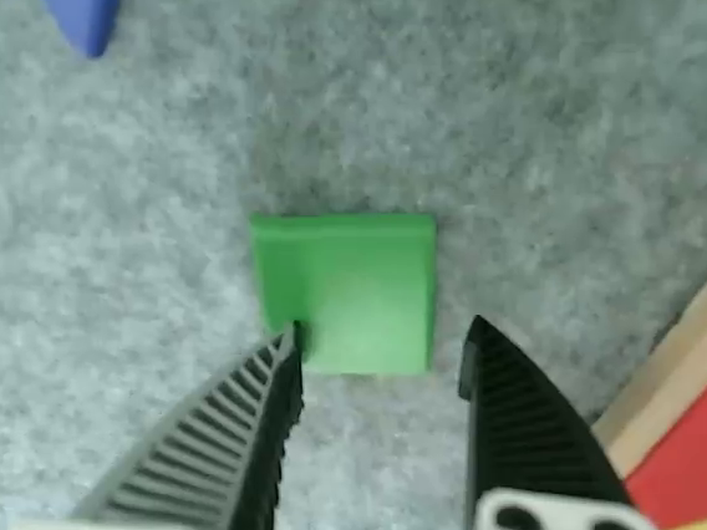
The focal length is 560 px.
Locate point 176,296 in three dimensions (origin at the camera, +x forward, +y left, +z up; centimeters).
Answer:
(12.1, 3.8, -0.7)

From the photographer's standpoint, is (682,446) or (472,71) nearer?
(472,71)

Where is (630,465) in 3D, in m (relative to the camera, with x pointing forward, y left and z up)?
(0.136, -0.068, -0.049)

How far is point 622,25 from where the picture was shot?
0.325 ft

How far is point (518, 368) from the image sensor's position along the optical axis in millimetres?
105

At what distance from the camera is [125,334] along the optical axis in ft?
0.411

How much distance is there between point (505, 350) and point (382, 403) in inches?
1.52

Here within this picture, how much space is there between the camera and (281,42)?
99 millimetres

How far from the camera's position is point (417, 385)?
134 mm

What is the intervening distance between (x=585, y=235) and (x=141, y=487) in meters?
0.095

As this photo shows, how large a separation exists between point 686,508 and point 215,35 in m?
0.157

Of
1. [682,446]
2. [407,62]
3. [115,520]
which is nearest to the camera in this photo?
[115,520]

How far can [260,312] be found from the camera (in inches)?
4.87

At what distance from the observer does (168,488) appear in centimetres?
8.1

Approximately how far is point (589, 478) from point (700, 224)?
6.5 centimetres

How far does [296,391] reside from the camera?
0.116 meters

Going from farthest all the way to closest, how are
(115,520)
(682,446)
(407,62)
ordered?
(682,446) > (407,62) > (115,520)

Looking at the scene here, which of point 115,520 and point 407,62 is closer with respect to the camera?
point 115,520

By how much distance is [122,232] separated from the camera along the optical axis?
0.375 ft

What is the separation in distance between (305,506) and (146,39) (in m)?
0.120

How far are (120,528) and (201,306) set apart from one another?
0.186ft

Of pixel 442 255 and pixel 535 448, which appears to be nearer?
pixel 535 448

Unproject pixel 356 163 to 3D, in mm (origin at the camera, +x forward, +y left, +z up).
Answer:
(109, -1, 20)
